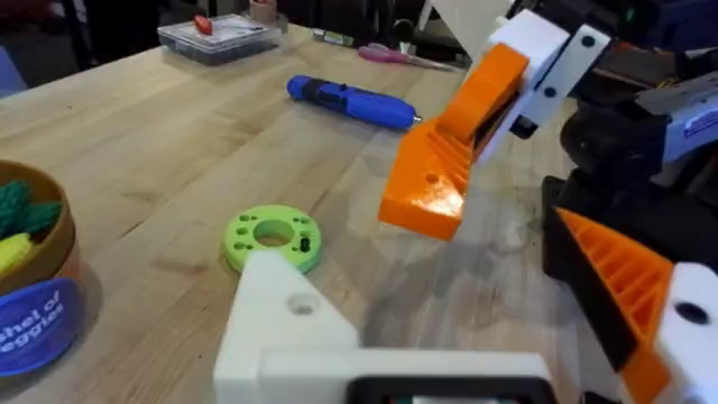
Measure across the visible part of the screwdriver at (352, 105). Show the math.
Actual size ~ 4.2 cm
Endpoints: (350, 116), (357, 88)
Size in the image = sqrt((357 - 350)**2 + (116 - 88)**2) = 29 px
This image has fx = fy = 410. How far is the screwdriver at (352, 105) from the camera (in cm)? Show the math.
Distance from the camera = focal length * actual size / size in the image = 410 * 4.2 / 29 = 59.4 cm
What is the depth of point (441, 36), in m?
1.434
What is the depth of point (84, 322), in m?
0.303
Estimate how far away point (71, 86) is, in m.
0.589
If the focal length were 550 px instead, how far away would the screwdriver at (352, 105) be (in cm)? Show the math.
Distance from the camera = focal length * actual size / size in the image = 550 * 4.2 / 29 = 79.7 cm
